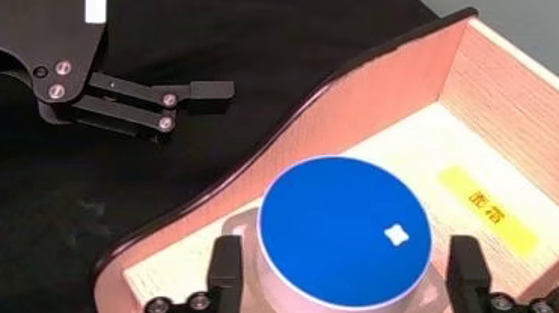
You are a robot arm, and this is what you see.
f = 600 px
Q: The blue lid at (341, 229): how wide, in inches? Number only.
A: 1.8
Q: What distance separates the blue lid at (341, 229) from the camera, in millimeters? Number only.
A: 155
